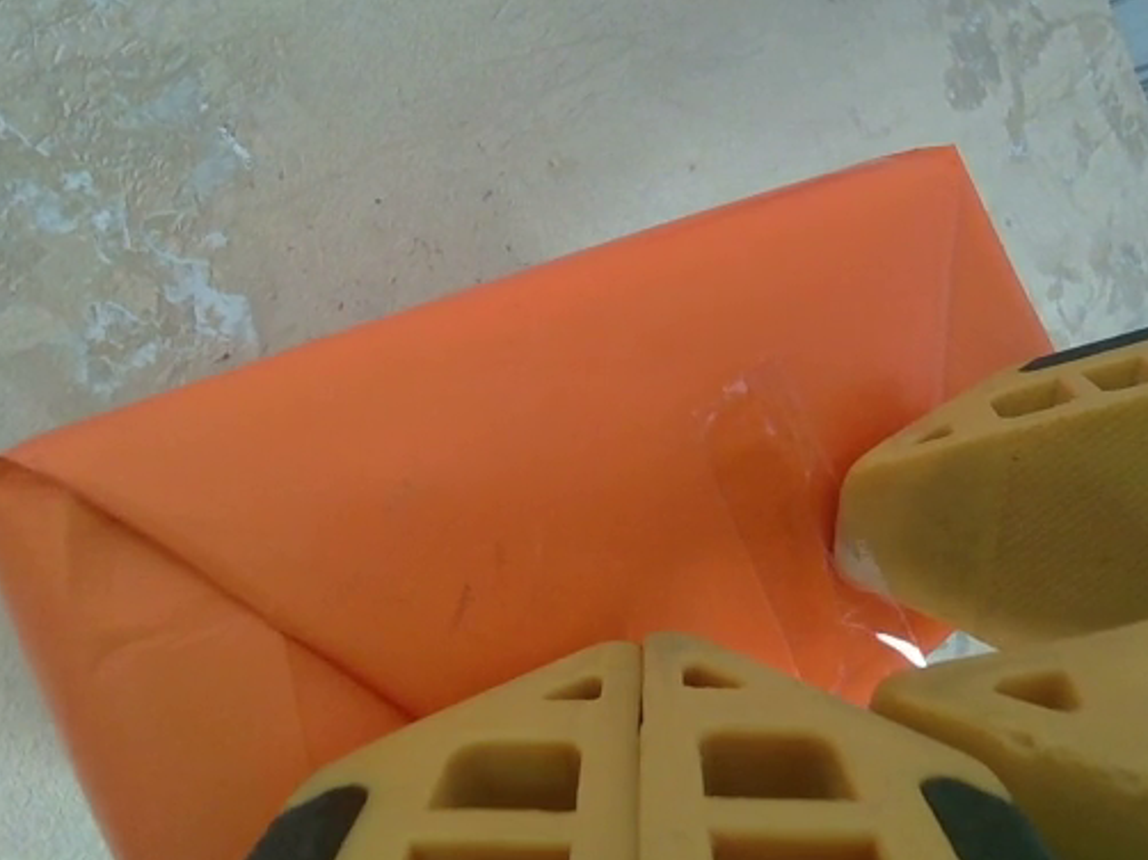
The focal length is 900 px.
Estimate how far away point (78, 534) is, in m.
0.082
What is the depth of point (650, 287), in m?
0.116
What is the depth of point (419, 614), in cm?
9.4
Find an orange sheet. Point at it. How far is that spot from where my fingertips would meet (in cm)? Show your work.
Where the fingertips would meet: at (638, 676), depth ≈ 9.4 cm
Orange sheet: at (266, 563), depth ≈ 8.8 cm
Forward = object depth - fingertip depth = 8.8 - 9.4 = -0.6 cm
Right of the fingertips ≈ -3.7 cm
Down from the fingertips ≈ -1.3 cm
Straight-line distance = √(forward² + right² + down²) = √((-0.6)² + (-3.7)² + (-1.3)²) = 4.0 cm
